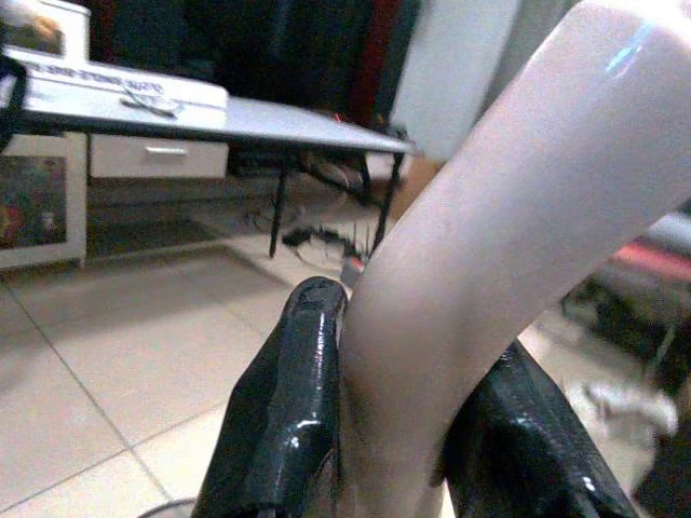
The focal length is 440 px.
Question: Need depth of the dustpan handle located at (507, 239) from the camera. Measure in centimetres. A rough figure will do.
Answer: 6

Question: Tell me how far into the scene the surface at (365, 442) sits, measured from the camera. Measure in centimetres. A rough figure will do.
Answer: 7

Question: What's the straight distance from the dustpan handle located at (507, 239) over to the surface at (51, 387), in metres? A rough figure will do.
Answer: 1.08

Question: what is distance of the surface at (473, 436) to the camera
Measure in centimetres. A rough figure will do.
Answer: 6

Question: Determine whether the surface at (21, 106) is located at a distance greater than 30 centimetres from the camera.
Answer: yes

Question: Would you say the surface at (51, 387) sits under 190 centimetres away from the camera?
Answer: yes

